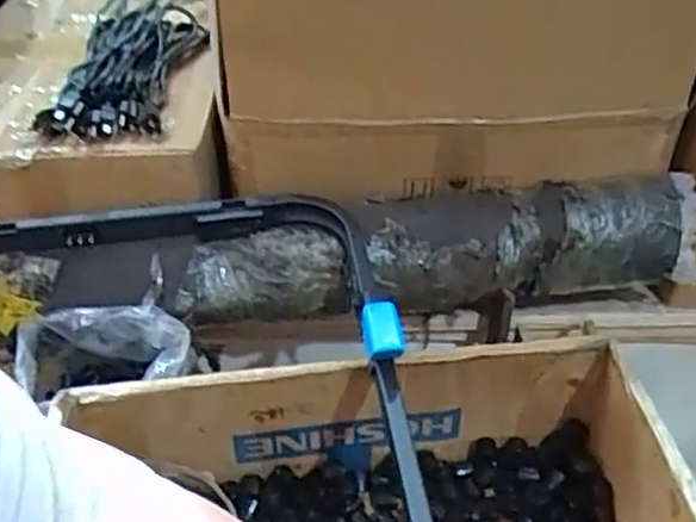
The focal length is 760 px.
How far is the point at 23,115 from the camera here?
885mm

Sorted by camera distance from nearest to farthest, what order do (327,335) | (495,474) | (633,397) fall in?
(633,397) < (495,474) < (327,335)

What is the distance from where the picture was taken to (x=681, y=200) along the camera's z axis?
863 mm

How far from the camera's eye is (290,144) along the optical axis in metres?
0.853

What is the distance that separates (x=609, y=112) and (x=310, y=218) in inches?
13.72

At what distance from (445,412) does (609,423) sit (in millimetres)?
155

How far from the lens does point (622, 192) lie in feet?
2.843

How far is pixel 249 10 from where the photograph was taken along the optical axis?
2.658ft

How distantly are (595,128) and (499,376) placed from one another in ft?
1.024

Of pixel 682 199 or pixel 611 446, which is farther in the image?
pixel 682 199

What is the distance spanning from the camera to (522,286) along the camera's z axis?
2.912 ft

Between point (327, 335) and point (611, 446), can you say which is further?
point (327, 335)

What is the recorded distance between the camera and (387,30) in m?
0.807

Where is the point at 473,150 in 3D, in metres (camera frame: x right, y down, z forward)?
(0.142, -0.125, 0.860)

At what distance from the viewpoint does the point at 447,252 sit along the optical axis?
813mm

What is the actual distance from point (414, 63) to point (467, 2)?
0.089 metres

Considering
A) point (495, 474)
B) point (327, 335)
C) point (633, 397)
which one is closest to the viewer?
point (633, 397)

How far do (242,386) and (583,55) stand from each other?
49.1 centimetres

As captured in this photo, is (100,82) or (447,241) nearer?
(447,241)

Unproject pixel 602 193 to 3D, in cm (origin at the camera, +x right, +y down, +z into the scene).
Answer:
(29.2, -7.7, 86.7)

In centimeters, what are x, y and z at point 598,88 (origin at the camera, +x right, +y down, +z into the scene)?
(27.1, -18.6, 81.8)

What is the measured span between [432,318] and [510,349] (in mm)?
305

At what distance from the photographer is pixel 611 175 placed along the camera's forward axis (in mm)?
883
